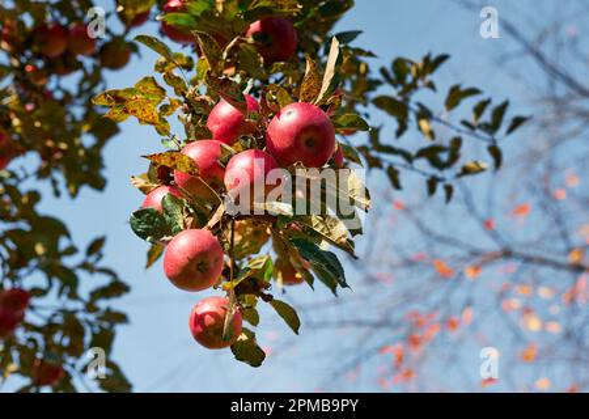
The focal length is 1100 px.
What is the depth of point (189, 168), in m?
1.187
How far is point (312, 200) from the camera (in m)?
1.176
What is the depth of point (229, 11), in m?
1.397
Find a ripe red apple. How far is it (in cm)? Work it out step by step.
Pixel: (301, 135)
Edge pixels: (268, 128), (334, 143)
Apparent span = sqrt((334 - 268)^2 + (143 - 128)^2) = 68 px
Real span ≈ 7.1 cm
Depth = focal length * real span / apparent span = 1100 * 7.1 / 68 = 114.9 cm
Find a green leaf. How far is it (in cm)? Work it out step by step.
Pixel: (330, 72)
Edge pixels: (321, 104), (337, 38)
Apparent span = sqrt((337 - 321)^2 + (104 - 38)^2) = 68 px
Real span ≈ 7.6 cm
Depth = focal length * real span / apparent span = 1100 * 7.6 / 68 = 122.9 cm
